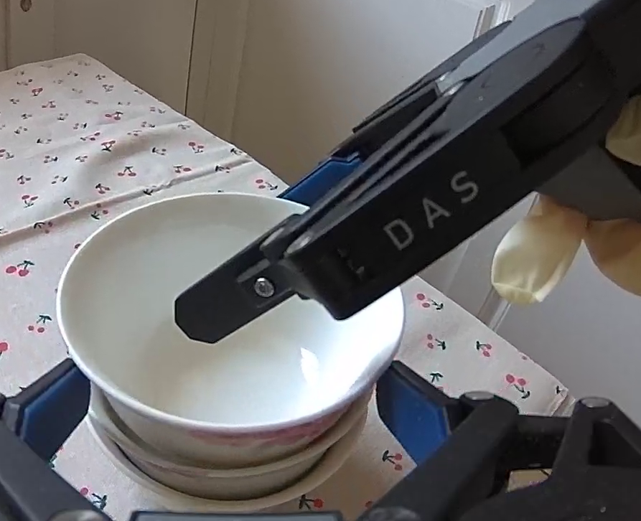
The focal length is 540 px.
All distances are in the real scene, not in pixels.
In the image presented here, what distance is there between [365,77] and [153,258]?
25.41 inches

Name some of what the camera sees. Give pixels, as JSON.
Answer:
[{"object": "white bowl", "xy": [234, 331]}]

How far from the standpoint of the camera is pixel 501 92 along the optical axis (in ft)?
0.321

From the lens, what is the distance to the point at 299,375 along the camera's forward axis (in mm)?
184

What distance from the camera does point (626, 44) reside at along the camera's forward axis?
0.098m

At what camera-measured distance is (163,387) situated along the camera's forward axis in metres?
0.173

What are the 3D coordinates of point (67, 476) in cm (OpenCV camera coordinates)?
(-10.3, 9.3, 19.4)

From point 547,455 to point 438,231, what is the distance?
0.052 m

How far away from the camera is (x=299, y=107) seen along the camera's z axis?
866mm

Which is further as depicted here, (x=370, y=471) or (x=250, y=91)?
(x=250, y=91)

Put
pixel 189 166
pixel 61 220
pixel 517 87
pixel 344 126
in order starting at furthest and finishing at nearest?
pixel 344 126
pixel 189 166
pixel 61 220
pixel 517 87

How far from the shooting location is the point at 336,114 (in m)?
0.823

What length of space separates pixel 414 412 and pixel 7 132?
0.422 metres

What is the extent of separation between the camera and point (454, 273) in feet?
2.554

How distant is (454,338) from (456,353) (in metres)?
0.013

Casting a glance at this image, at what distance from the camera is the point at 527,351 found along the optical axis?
73.3 cm

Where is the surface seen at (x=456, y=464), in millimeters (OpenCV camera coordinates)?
(23, 33, 80)

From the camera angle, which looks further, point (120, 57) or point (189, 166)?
point (120, 57)
